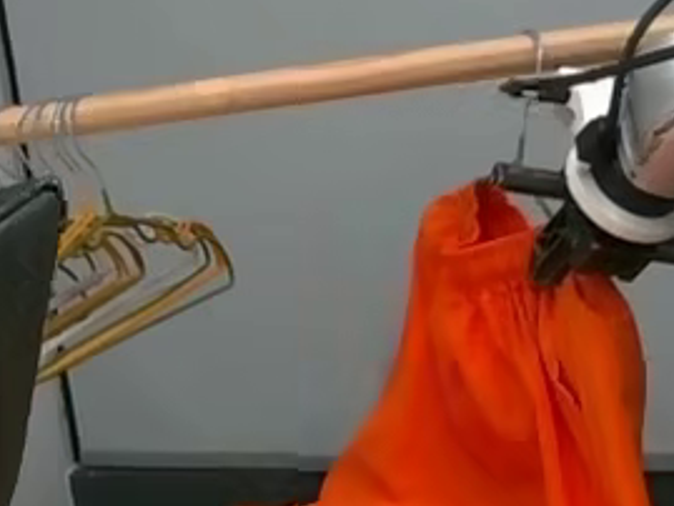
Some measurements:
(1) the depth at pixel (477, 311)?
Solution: The depth is 60.4 cm.
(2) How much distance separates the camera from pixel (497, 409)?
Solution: Somewhere near 59.7 cm.
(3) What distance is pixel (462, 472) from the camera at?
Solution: Estimated at 63.9 cm.
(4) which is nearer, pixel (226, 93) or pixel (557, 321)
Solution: Going with pixel (557, 321).
